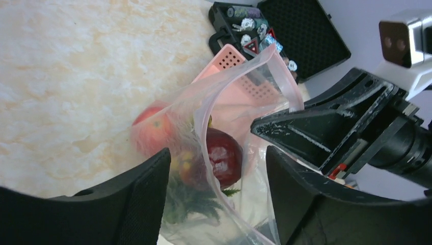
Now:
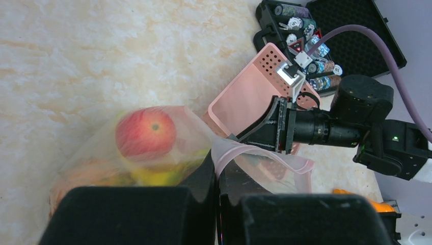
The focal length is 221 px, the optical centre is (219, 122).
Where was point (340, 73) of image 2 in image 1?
[295, 68]
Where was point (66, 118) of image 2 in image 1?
[7, 148]
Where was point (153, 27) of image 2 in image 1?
[100, 39]
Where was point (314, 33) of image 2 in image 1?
[267, 32]
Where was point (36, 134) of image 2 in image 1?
out of view
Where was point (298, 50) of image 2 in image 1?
[253, 50]
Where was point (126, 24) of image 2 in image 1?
[69, 38]
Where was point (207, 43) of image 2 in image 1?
[161, 50]
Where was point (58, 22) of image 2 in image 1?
out of view
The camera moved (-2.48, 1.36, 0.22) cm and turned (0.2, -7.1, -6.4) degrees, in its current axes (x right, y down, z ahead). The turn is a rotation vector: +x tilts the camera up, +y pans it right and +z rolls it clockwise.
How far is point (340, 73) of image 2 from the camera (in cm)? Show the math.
In image 1: (295, 68)
Lens distortion: small
Corrected for the turn = (295, 68) rotated by (-0.2, 7.1, 6.4) degrees = (333, 77)
Shift in x = 333 − 340 = -7 px, too small to triangulate
Depth ≈ 72.1 cm
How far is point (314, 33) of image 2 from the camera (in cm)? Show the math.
In image 1: (267, 32)
Lens distortion: small
Corrected for the turn = (267, 32) rotated by (-0.2, 7.1, 6.4) degrees = (307, 37)
Shift in x = 307 − 314 = -7 px, too small to triangulate
Depth ≈ 73.1 cm
